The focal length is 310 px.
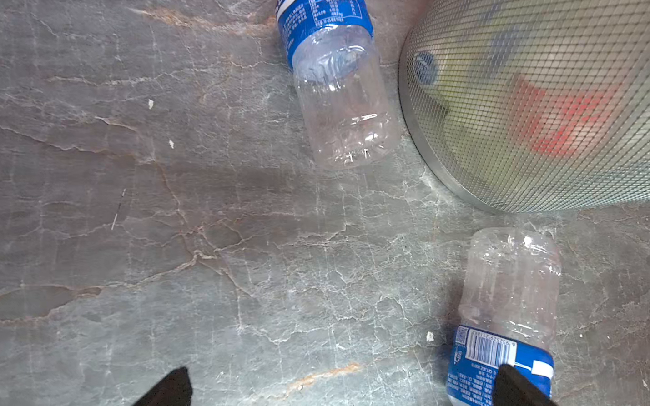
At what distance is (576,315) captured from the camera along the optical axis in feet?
0.92

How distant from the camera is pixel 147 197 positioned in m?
0.20

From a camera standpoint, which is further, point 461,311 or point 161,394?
point 461,311

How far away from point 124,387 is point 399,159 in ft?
0.78

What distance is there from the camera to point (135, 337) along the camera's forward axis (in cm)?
18.7

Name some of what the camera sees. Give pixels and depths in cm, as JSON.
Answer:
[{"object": "blue-labelled bottle", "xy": [508, 288], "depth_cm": 20.2}]

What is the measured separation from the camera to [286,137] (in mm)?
236

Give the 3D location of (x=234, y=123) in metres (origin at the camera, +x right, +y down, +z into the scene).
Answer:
(-0.065, -0.054, 0.228)

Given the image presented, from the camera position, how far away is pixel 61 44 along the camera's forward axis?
20.8 cm

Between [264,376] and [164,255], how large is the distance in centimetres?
9.8

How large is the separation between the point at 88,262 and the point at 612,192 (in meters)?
0.32

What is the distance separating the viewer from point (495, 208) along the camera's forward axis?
25.7cm

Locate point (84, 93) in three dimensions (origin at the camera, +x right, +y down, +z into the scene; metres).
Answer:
(-0.153, -0.065, 0.206)

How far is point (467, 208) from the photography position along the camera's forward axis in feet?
0.88

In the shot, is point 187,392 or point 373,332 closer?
point 187,392

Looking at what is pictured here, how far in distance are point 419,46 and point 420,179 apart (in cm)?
10.1

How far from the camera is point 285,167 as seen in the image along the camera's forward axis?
23.2 cm

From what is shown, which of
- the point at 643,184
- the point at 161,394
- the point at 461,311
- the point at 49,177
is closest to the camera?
the point at 161,394
